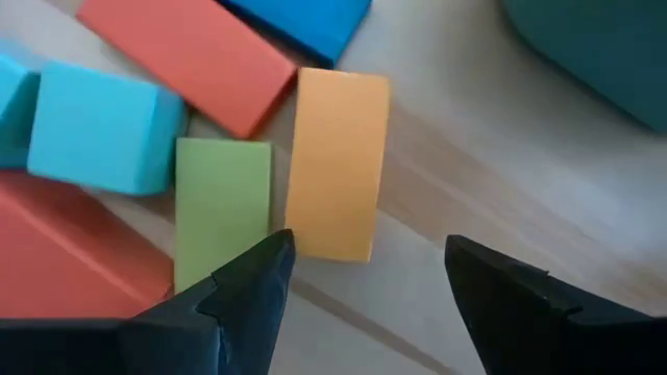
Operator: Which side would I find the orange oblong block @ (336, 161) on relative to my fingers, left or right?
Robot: left
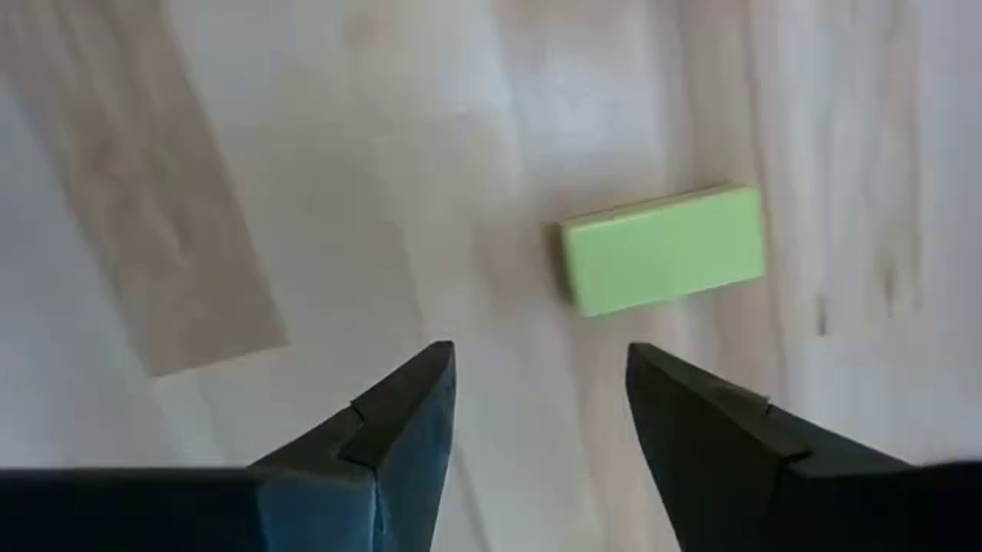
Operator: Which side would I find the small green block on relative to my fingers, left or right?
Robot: right
